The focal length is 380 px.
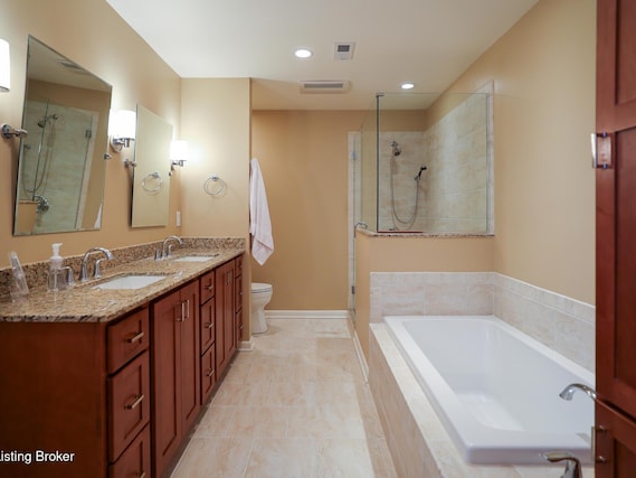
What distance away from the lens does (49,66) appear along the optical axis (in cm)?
168

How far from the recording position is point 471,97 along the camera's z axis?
9.82 ft

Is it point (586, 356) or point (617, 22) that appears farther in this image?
point (586, 356)

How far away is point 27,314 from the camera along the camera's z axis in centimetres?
115

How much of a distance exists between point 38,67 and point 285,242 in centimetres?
306

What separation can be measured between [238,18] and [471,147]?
6.33ft

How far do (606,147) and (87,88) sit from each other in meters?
2.21

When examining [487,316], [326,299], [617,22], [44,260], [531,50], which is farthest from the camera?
[326,299]

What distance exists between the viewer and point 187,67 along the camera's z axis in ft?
10.3

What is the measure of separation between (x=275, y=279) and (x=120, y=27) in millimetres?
2866

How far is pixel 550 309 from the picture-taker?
2071mm

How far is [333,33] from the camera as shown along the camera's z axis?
8.50ft

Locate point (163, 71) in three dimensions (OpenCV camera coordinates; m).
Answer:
(-1.22, -1.32, 3.00)

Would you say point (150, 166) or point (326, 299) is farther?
point (326, 299)

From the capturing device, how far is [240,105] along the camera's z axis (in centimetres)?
337

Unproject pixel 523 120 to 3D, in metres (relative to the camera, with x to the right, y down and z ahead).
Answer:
(1.22, -0.70, 2.33)

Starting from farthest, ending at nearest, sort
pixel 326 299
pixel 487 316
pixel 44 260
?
pixel 326 299, pixel 487 316, pixel 44 260

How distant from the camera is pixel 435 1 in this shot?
2.25 meters

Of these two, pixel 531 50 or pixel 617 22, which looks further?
pixel 531 50

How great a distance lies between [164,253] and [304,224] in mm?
1897

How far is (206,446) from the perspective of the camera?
200cm

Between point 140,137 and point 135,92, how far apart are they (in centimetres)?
30

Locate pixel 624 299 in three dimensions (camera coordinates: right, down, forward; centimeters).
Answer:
(56, 11, 73)
